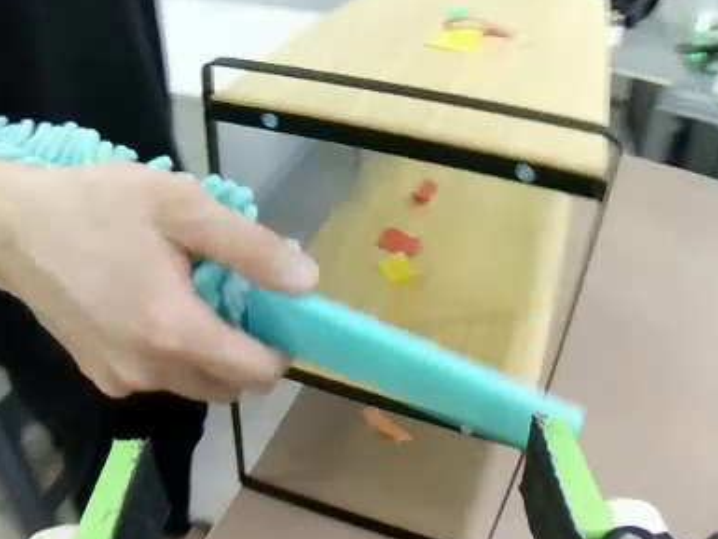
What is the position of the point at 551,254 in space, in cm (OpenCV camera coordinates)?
(16.0, -1.2, 54.9)

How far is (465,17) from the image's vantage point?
467 millimetres

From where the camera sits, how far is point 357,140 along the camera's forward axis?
32.2cm

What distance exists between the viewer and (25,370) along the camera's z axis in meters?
0.654

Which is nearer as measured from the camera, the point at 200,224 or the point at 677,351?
the point at 200,224

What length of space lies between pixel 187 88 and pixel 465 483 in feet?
3.061

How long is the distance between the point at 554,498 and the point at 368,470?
46.3 cm

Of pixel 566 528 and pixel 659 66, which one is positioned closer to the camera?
pixel 566 528

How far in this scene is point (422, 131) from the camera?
312mm

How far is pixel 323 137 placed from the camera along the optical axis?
32.7cm

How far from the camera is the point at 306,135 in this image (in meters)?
0.328

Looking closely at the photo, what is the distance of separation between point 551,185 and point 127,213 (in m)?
0.185

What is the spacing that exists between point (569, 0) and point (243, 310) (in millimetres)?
426

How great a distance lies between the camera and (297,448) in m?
0.573

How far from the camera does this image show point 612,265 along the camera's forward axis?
2.700 feet

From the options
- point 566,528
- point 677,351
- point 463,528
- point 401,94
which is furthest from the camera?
point 677,351

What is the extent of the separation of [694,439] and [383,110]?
19.26 inches

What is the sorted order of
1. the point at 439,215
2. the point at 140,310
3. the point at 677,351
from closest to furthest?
the point at 140,310
the point at 439,215
the point at 677,351

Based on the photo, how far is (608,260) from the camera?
2.728 ft

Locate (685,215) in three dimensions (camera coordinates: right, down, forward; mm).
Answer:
(493, -76, 938)

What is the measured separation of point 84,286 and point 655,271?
74.7cm

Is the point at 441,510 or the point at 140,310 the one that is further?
the point at 441,510

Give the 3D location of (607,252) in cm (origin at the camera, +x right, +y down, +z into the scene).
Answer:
(32.3, -2.0, 84.1)
